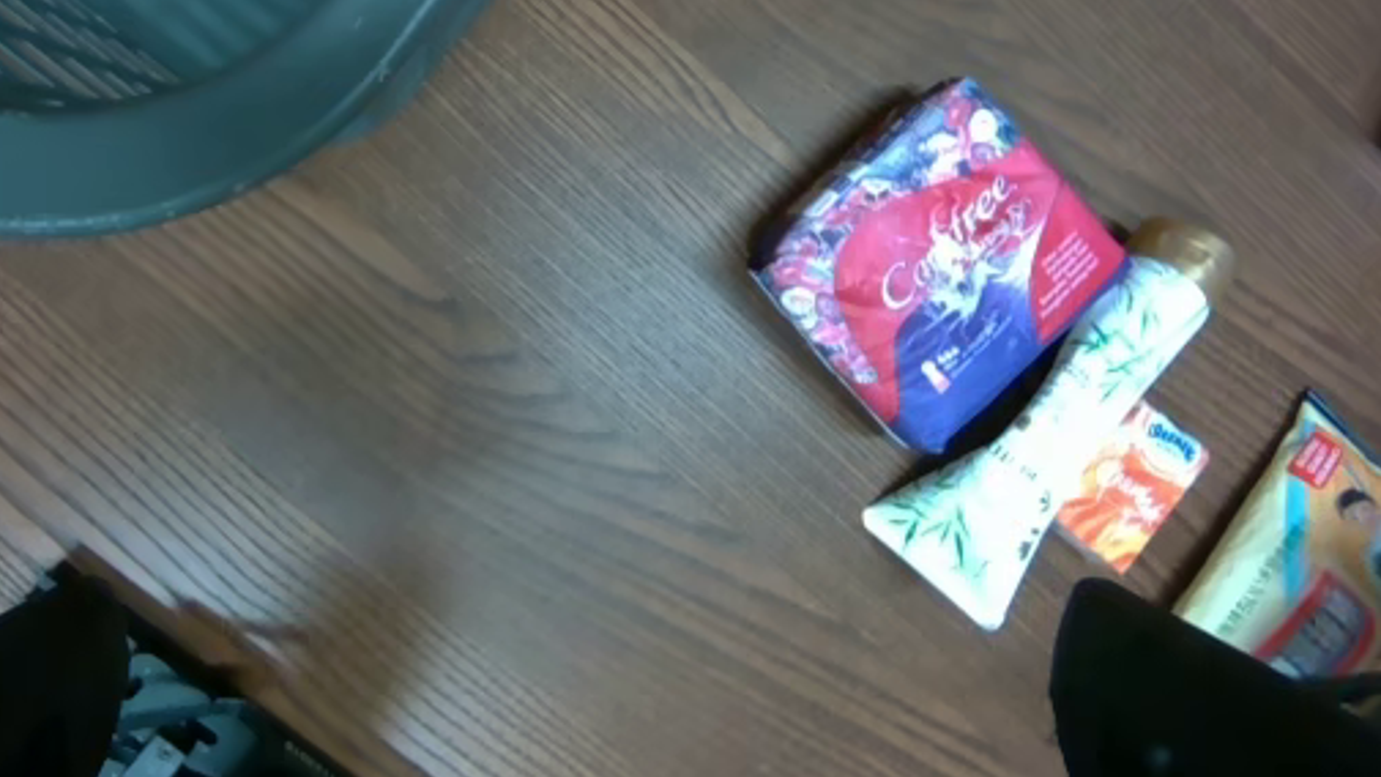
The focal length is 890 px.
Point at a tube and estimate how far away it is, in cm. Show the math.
Pixel: (963, 521)
Edge pixels: (926, 575), (1212, 237)
Apparent size = sqrt((1212 - 926)^2 + (575 - 237)^2) = 443 px
True size ≈ 21.4 cm
Distance from the camera = focal length * true size / apparent size = 890 * 21.4 / 443 = 43.0 cm
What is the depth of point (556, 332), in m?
0.421
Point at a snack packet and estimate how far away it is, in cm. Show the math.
Pixel: (1147, 466)
Edge pixels: (1083, 549), (1176, 427)
Apparent size = sqrt((1176 - 1083)^2 + (549 - 427)^2) = 153 px
True size ≈ 7.4 cm
Distance from the camera = focal length * true size / apparent size = 890 * 7.4 / 153 = 43.0 cm
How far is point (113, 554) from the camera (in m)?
0.400
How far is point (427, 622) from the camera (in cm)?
41.9
